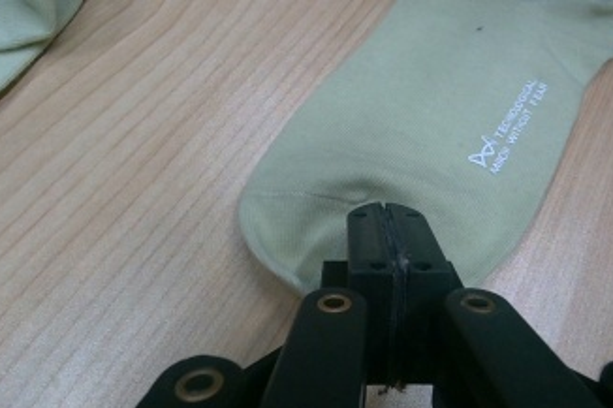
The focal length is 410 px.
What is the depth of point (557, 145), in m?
0.134
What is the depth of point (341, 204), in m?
0.106
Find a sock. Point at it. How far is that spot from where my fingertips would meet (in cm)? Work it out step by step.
Where the fingertips would meet: pixel (379, 253), depth ≈ 11.4 cm
Sock: pixel (431, 128), depth ≈ 13.2 cm
Ahead = object depth − fingertip depth = 13.2 − 11.4 = 1.8 cm
Right of the fingertips ≈ 1.9 cm
Down from the fingertips ≈ -3.9 cm
Total distance = √(ahead² + right² + down²) = √(1.8² + 1.9² + (-3.9)²) = 4.7 cm
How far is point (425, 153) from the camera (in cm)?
11.7
